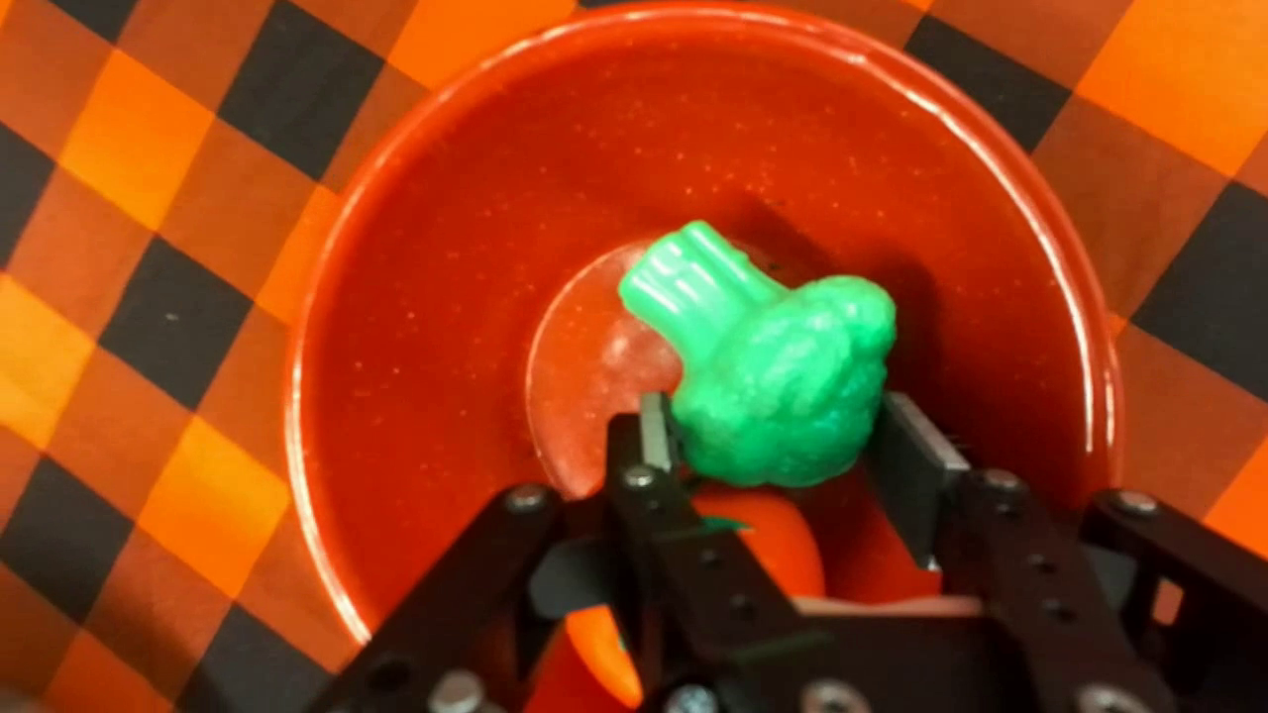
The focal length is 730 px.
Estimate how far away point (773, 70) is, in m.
0.132
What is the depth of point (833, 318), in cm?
14.4
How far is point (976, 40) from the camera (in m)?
0.181
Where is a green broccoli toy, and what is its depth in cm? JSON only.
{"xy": [781, 348], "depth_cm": 14.5}
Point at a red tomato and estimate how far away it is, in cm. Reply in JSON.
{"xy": [733, 506], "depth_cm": 15.7}
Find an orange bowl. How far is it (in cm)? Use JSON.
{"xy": [667, 115], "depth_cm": 14.8}
